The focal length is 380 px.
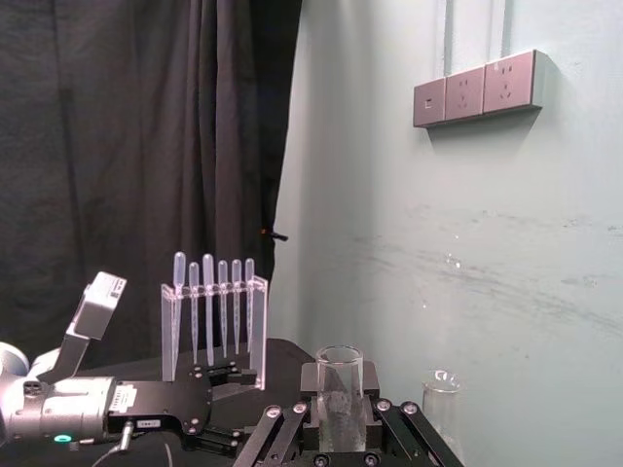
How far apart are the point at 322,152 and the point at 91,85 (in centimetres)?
70.6

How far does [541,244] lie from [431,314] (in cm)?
30.1

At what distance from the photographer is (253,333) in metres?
0.66

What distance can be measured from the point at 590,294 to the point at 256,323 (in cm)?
54.0

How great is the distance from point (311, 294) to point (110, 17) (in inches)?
40.89

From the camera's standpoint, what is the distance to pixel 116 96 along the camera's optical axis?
1113mm

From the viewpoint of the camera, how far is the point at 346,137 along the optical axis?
1.15m

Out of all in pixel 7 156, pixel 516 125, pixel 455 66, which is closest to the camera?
pixel 516 125

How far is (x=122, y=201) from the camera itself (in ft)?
3.77

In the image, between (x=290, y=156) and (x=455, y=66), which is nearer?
(x=455, y=66)

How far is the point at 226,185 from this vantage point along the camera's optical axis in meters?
0.96

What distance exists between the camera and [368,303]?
107.7 cm

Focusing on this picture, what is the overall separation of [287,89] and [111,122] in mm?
548

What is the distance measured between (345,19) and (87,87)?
776 millimetres

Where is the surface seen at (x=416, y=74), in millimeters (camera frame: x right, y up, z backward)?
(239, 392, -903)

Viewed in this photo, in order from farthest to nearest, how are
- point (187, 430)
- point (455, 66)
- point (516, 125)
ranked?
point (455, 66), point (516, 125), point (187, 430)

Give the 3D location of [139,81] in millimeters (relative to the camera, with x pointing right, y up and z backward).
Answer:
(-521, 471, -1128)

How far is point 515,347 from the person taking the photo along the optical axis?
2.303 ft

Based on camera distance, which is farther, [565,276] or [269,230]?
[269,230]

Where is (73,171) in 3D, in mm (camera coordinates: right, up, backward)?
(-700, 197, -1100)

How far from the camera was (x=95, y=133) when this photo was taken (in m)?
1.11

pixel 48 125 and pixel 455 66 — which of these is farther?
pixel 48 125

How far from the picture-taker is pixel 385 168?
100.2 centimetres
